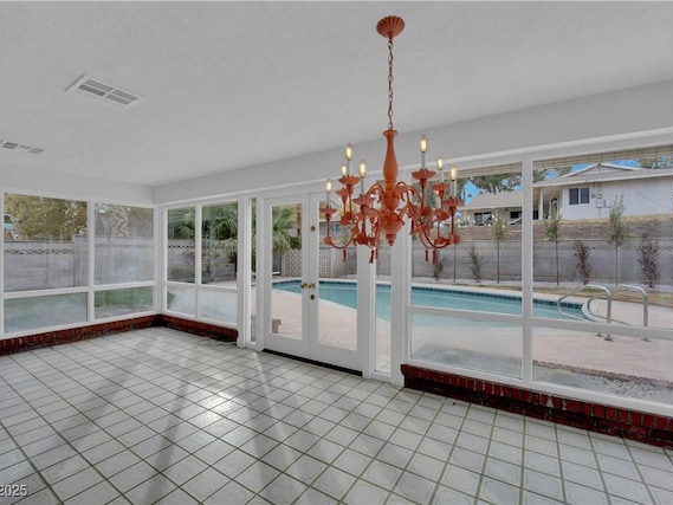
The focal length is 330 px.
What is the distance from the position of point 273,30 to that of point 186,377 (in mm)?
3456

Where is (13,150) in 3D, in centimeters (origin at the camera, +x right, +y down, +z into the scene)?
(-381, -120, 390)

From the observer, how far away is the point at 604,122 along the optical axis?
8.10 feet

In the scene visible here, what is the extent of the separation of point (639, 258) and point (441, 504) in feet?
7.99

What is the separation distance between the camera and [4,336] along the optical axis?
4.43 meters

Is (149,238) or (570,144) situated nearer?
(570,144)

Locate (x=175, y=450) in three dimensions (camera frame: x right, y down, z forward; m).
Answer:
(-1.15, 1.41, 2.34)

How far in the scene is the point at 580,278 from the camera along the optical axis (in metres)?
2.82

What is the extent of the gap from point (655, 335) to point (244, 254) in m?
4.61

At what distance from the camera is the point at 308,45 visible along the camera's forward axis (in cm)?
189

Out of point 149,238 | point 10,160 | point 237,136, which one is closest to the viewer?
point 237,136

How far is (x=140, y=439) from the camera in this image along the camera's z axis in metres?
2.47

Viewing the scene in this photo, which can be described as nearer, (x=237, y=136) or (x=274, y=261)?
(x=237, y=136)

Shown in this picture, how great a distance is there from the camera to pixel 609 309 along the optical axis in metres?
2.68

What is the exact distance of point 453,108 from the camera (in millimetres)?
2737

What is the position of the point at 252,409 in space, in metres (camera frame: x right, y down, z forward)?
(-0.75, 1.40, 2.92)

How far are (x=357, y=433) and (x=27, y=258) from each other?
17.1ft

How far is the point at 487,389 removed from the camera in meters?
2.98

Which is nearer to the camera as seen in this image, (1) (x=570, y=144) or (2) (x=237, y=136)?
(1) (x=570, y=144)

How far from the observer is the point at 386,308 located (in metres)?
3.64

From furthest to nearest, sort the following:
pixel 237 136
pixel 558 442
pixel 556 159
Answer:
pixel 237 136 → pixel 556 159 → pixel 558 442

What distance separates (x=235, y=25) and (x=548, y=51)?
5.94 ft

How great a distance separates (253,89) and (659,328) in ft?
11.7
